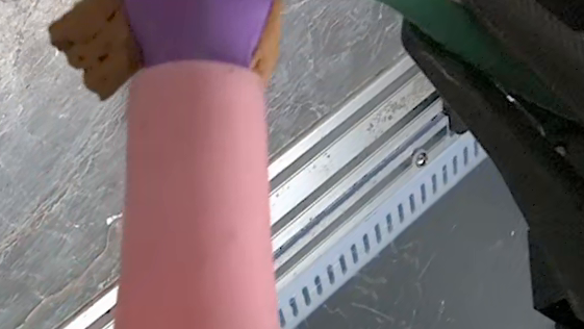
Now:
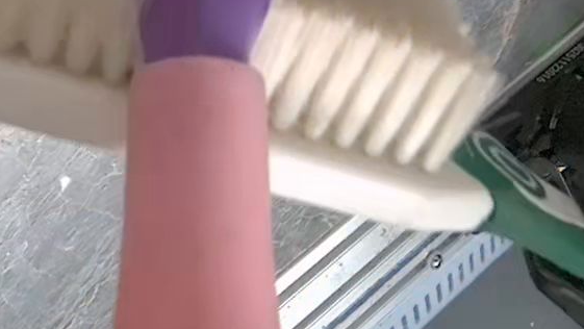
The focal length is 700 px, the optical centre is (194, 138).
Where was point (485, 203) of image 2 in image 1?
moved
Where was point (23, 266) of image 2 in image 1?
[18, 130]
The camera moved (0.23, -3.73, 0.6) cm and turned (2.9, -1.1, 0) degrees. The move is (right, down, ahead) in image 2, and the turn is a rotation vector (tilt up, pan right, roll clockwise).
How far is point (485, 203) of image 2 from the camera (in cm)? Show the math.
In image 1: it moved, so can't triangulate
Estimated depth: about 10.9 cm
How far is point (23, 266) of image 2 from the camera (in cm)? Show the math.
In image 1: (18, 130)
Lens distortion: small, but non-square pixels can throw off triangulation
Estimated depth: about 28.7 cm
